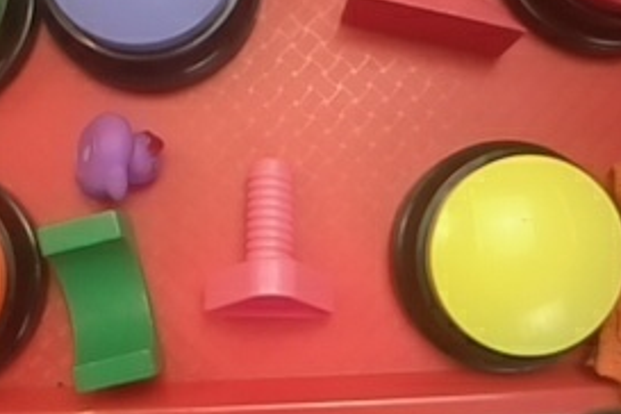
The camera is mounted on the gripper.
Query: Which of the yellow button seen at (517, 255) or the purple knob would come nearer the other if slid rightward in the camera's view?
Result: The purple knob
Query: Which way would a fan aimed from the green arch block seen at (110, 299) at the yellow button seen at (517, 255) push the air, left or right as seen by the camera?
Result: Right
Query: Scrolling through this picture from its lower end, which of the green arch block seen at (110, 299) or the purple knob do you come across first?
Result: The green arch block
Query: Which direction, right or left, would you tug the purple knob to get it nearer the middle of the image?
Result: Right
